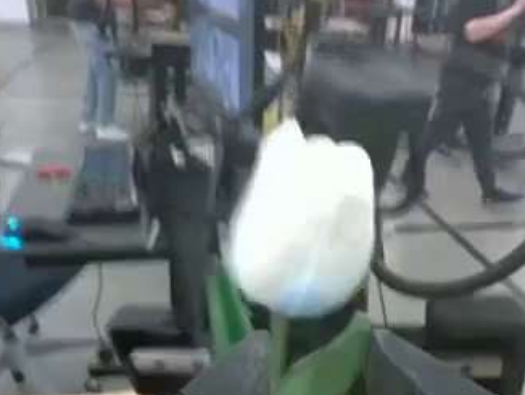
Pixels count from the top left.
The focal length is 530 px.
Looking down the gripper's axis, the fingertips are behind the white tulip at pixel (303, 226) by 3.1 cm.
